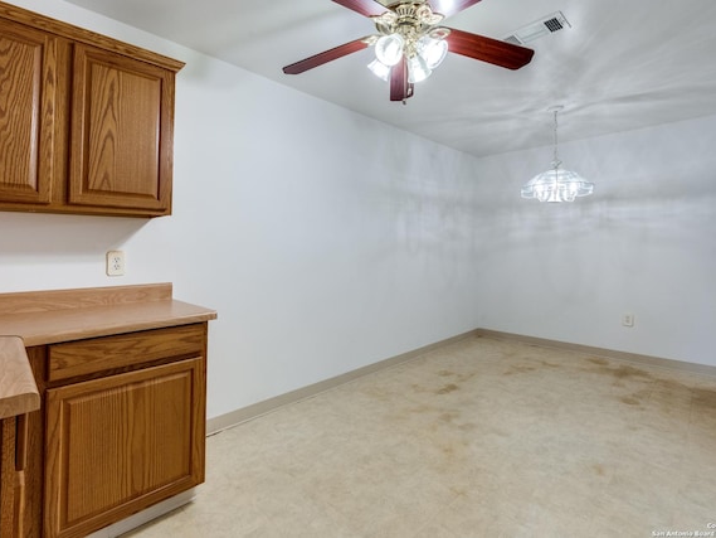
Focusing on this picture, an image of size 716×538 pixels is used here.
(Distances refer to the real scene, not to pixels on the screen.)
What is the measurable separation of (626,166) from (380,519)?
13.8 ft

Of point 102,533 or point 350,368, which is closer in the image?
point 102,533

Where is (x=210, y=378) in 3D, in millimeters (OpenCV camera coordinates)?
(-954, 709, 2498)

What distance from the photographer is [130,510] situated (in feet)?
5.28

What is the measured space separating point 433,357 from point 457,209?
6.09 feet

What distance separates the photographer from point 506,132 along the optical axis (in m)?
4.06

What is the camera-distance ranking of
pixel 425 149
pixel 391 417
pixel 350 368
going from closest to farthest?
pixel 391 417
pixel 350 368
pixel 425 149

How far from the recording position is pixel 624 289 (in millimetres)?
4103

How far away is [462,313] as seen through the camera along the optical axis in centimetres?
492

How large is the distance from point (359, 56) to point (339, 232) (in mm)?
1364

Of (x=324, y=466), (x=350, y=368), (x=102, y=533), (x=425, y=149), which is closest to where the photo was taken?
(x=102, y=533)

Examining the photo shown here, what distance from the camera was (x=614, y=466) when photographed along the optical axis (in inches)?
85.0

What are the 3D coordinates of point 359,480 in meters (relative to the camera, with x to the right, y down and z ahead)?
(0.01, 1.11, 2.02)

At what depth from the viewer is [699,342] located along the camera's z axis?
3.70 metres

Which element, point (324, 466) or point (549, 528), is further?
point (324, 466)

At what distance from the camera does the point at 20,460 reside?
2.40 feet

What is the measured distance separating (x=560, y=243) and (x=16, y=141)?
4.78 meters

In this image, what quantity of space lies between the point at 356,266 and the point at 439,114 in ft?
5.11

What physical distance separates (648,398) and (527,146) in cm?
294

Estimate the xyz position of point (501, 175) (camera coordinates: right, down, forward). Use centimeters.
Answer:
(185, -120, 498)

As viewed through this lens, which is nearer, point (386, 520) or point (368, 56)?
point (386, 520)

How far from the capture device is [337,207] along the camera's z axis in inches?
129

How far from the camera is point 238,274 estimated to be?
8.65ft
